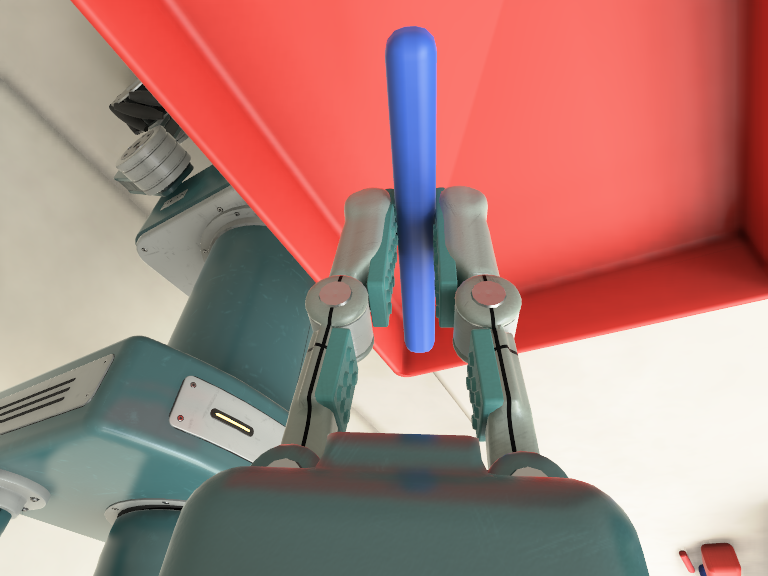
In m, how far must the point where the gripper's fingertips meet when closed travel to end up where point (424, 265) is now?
0.011

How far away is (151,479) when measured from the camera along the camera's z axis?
0.363 m

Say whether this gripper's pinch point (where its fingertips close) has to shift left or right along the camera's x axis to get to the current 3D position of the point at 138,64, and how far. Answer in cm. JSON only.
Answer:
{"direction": "left", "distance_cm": 9.8}

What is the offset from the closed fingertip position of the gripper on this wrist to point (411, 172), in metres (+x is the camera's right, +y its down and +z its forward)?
(-0.002, -0.014, -0.012)

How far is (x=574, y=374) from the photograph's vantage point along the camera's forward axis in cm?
39.2

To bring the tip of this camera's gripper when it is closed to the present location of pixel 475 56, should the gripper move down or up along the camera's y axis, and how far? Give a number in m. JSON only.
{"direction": "up", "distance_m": 0.089}

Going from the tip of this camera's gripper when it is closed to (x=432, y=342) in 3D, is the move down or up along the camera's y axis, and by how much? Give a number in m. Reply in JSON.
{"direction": "down", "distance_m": 0.030}

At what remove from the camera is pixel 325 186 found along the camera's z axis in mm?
265

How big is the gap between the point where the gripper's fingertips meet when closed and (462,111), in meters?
0.134

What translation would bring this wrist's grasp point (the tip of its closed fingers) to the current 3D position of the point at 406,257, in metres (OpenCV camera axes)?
(-0.002, 0.004, 0.008)

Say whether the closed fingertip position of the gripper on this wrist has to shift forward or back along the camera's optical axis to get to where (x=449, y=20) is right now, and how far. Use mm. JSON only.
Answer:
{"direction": "forward", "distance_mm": 80}

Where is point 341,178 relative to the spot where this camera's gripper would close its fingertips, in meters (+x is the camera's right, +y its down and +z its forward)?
(-0.031, -0.047, 0.141)

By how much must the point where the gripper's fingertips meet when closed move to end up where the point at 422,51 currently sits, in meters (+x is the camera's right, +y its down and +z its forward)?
(-0.001, -0.032, -0.031)

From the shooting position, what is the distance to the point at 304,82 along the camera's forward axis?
22.3cm

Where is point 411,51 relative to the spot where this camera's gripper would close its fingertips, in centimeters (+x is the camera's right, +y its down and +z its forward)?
(-0.3, -3.2, -3.1)

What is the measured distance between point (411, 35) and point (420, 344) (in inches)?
3.64

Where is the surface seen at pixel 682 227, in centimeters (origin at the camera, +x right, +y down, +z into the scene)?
(16.8, -3.4, 26.9)

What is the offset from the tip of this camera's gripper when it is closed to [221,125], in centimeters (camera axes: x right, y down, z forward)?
(-8.0, -6.0, 9.3)
